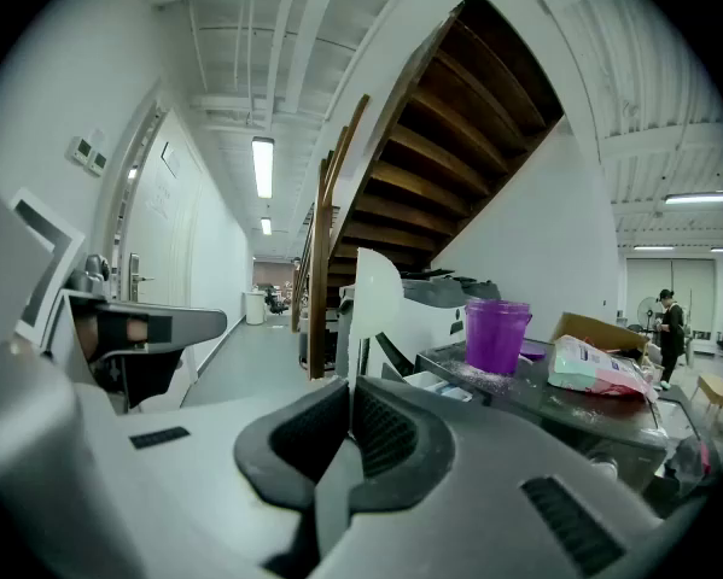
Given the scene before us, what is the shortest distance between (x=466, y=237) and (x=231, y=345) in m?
3.56

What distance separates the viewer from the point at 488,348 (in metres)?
0.37

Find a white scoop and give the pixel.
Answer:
[377,305]

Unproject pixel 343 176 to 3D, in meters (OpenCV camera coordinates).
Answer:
(-0.167, -1.086, 1.577)

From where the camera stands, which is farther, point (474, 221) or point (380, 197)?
point (474, 221)

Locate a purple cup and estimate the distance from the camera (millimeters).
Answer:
(495, 335), 359 millimeters

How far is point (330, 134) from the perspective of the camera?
4.468 ft

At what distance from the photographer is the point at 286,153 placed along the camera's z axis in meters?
1.79

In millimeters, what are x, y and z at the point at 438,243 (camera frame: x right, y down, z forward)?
(887, -532, 1973)

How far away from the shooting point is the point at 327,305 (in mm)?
2003

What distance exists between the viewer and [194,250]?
149.5 centimetres

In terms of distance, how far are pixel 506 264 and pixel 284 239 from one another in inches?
167.95

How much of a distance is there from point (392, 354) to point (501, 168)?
1731 millimetres

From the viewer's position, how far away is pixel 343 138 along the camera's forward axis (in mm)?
1220

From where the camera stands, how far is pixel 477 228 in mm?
1588

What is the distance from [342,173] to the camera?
59.99 inches

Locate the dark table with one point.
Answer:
(577, 413)

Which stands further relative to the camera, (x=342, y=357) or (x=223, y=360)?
(x=223, y=360)

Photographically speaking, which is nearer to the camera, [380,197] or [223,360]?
[380,197]

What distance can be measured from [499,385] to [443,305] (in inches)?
18.42
